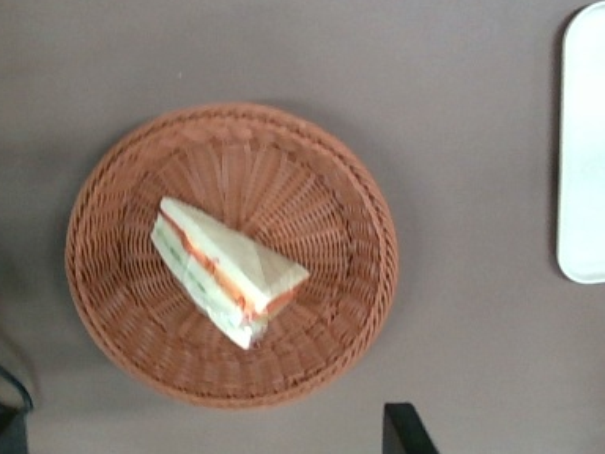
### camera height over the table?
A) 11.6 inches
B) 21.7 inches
B

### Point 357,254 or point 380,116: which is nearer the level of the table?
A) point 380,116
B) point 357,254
A

